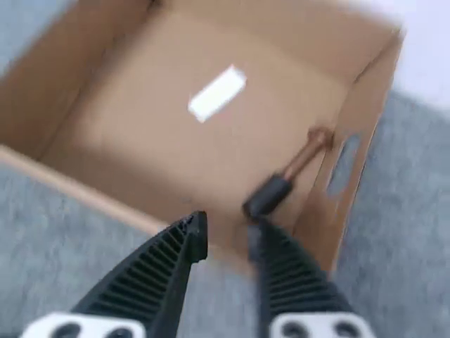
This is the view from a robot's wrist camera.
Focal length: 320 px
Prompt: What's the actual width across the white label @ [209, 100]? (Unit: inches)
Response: Roughly 0.8in.

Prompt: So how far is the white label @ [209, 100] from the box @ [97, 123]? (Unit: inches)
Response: Roughly 3.3in.

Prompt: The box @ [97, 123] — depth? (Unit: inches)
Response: Roughly 8.9in.

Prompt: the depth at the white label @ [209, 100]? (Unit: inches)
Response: Roughly 9.6in.

